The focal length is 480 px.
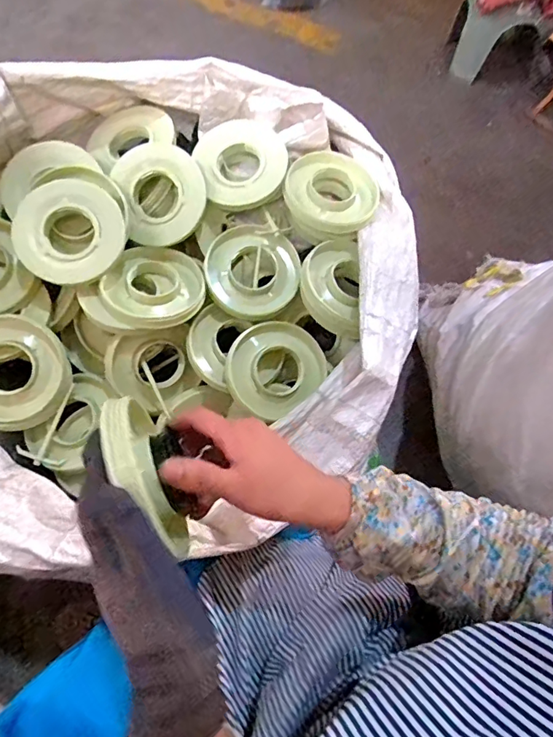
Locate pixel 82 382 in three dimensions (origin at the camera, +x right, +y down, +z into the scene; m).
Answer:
(-0.262, 0.020, 0.654)

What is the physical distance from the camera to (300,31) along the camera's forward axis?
92.72 inches

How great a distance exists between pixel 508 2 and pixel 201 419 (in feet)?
7.609

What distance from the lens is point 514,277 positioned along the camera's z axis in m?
1.025

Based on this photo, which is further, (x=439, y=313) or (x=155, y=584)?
(x=439, y=313)

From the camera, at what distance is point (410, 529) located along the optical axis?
352 millimetres

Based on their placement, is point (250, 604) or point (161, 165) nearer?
point (250, 604)

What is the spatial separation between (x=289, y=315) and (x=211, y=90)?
12.85 inches

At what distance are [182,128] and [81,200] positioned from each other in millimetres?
321

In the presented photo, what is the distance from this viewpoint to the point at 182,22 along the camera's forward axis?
1.624 m

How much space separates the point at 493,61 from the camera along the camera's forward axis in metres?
2.171

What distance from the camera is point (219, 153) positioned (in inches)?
26.55

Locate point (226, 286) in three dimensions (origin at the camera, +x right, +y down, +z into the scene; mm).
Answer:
(-67, -110, 652)

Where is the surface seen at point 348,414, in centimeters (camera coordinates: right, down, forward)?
(8.1, 5.3, 54.9)

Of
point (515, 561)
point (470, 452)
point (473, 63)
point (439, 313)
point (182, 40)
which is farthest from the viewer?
point (473, 63)

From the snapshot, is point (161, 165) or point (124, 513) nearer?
point (124, 513)

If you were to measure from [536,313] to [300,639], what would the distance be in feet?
2.015

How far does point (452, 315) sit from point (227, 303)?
24.25 inches

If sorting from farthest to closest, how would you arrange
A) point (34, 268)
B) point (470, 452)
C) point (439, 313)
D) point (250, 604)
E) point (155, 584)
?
point (439, 313)
point (470, 452)
point (34, 268)
point (250, 604)
point (155, 584)

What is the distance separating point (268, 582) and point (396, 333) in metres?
0.323

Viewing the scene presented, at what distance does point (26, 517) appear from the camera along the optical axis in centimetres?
53.1

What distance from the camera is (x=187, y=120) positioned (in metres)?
0.809

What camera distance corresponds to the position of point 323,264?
0.656m
